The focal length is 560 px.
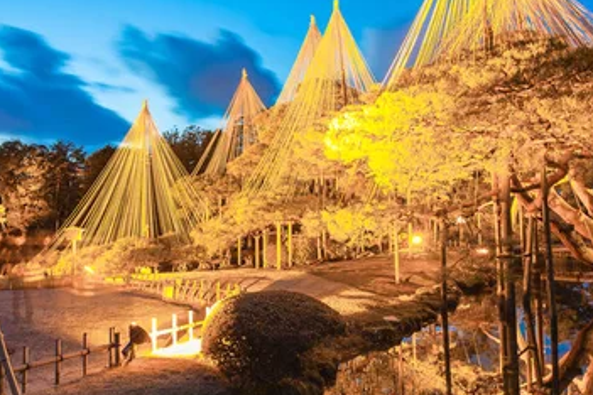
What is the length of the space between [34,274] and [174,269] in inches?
232

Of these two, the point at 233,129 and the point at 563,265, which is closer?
the point at 563,265

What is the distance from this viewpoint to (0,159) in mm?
30603

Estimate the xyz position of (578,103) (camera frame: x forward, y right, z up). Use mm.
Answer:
(8652, 4389, 1465)

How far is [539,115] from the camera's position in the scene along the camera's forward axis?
9.25 m

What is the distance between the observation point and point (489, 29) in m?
10.4

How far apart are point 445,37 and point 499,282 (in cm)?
529

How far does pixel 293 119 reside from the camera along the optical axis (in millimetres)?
18619

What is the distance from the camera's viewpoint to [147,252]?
21.6 m

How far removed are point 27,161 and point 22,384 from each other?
88.1ft

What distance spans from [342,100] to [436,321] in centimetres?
821

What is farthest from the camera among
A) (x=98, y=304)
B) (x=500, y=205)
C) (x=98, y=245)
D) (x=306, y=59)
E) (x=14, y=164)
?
(x=14, y=164)

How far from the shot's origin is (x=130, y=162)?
73.9ft

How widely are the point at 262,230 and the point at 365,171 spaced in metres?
7.15

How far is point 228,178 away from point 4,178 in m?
15.3

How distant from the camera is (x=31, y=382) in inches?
299

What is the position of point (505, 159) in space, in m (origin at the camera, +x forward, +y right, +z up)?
(10.10, 3.78, 0.70)

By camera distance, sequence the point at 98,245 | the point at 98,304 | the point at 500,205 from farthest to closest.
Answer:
1. the point at 98,245
2. the point at 98,304
3. the point at 500,205

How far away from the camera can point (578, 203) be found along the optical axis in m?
17.5

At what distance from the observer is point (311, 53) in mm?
19347

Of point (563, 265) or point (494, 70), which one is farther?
point (563, 265)

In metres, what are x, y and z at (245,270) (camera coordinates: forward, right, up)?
(19.68, -1.76, -2.53)
